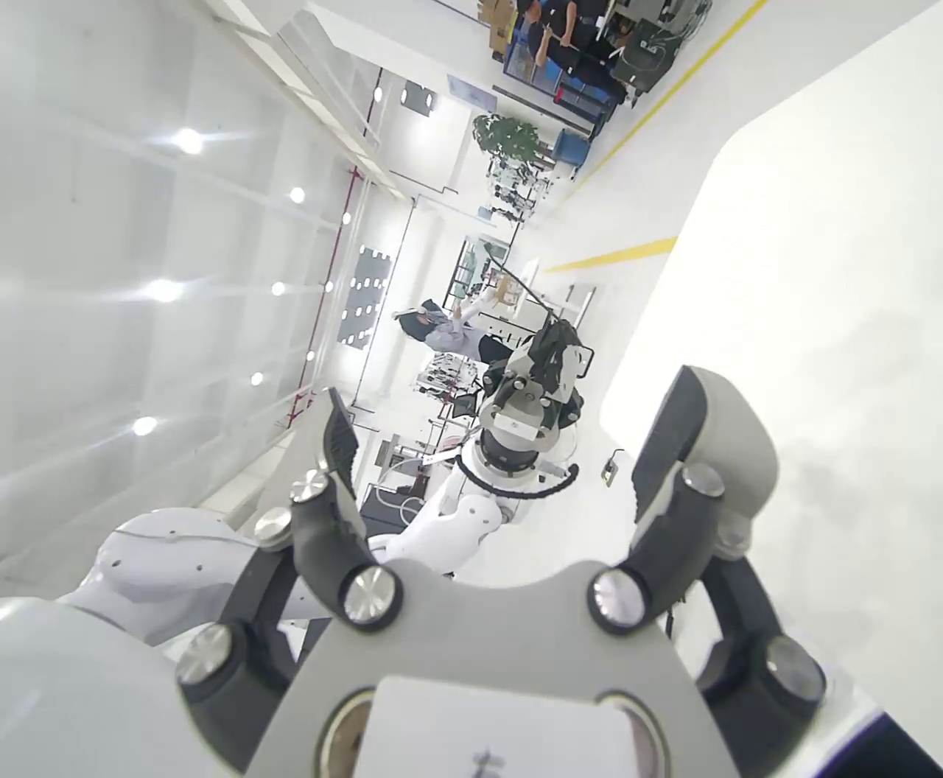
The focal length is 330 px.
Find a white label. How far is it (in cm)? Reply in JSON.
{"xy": [423, 728], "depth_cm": 4.3}
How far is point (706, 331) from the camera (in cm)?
48.1
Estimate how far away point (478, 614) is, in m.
0.054
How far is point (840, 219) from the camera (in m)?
0.348
